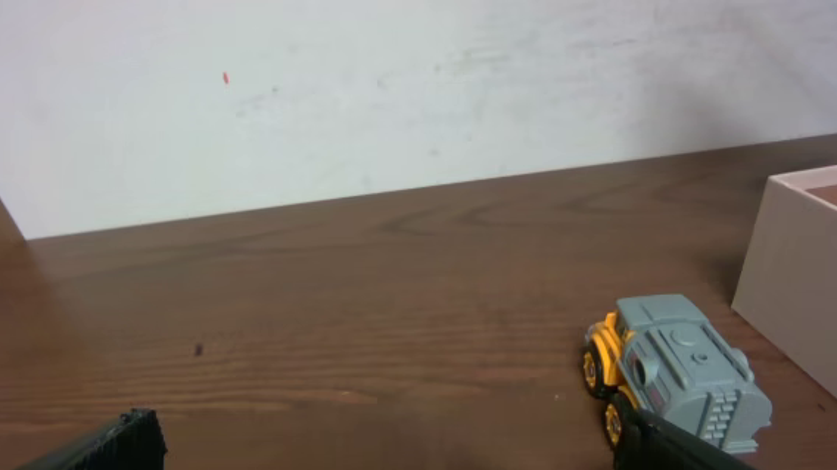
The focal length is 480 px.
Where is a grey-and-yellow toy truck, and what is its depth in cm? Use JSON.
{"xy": [660, 358], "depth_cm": 23.0}
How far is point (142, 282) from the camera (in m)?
0.509
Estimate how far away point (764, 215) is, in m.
0.298
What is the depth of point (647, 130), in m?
0.557
